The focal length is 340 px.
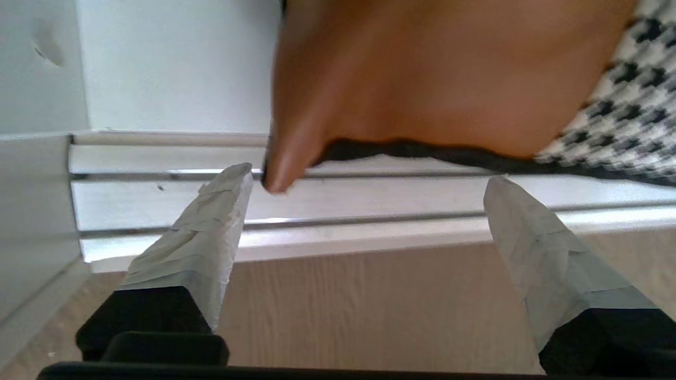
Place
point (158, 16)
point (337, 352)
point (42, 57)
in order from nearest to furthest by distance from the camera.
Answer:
point (42, 57) → point (158, 16) → point (337, 352)

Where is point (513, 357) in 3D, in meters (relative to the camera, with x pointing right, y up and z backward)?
(0.269, -0.252, -0.527)

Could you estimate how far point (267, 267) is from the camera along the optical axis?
38.0 cm

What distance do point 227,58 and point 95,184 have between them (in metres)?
0.12

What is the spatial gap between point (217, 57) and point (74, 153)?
11.1 cm

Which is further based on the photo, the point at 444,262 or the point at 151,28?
the point at 444,262

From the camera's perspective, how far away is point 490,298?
0.49 m

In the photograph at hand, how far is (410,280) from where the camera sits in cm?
44.3

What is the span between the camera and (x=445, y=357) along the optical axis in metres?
0.48

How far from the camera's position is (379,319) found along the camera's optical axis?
17.25 inches

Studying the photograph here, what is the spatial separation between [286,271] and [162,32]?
264 millimetres

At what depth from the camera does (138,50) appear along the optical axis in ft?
0.66

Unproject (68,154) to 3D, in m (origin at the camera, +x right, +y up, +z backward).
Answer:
(-0.169, 0.025, -0.215)

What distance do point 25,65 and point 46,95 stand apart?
2.1 cm

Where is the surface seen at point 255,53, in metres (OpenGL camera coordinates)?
(-0.051, 0.087, -0.214)

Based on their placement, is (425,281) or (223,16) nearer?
(223,16)

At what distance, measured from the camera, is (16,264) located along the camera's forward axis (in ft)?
0.55

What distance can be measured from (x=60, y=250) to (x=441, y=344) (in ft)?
1.47

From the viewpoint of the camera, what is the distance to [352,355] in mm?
435

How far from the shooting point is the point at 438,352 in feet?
1.57

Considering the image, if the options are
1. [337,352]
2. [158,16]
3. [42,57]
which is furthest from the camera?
[337,352]

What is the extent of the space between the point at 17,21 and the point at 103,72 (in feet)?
0.23

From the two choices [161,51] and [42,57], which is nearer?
[42,57]
